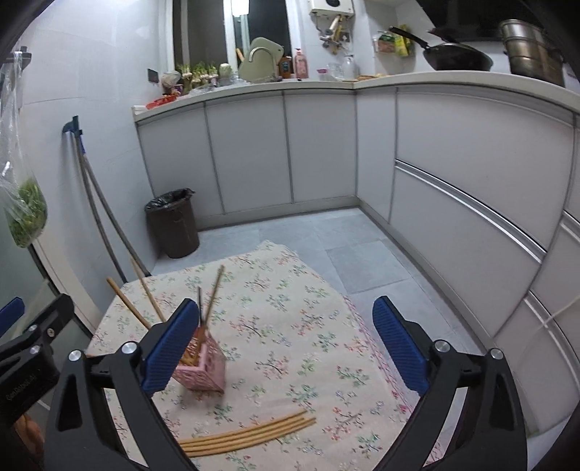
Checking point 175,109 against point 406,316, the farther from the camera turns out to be point 175,109.
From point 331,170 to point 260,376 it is 1.142 m.
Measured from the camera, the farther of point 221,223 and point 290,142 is point 221,223.
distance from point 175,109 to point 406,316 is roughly 1.374 m
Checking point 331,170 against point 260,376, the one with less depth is point 260,376.
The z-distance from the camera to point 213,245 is 1.157 m.
